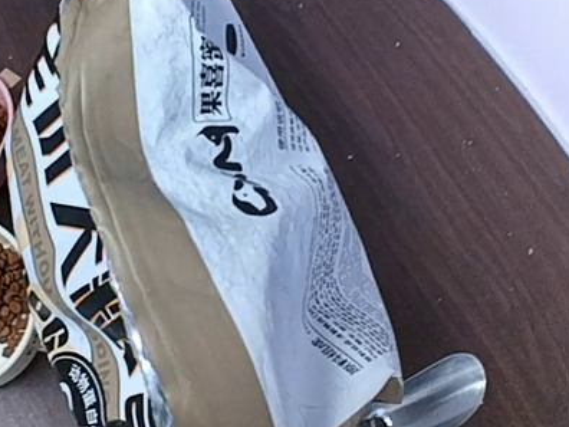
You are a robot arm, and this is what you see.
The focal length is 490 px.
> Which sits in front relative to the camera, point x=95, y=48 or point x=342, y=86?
point x=95, y=48
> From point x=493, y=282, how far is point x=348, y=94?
242 millimeters
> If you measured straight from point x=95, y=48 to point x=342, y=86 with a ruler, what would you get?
377 millimeters
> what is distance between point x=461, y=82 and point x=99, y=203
523 millimeters
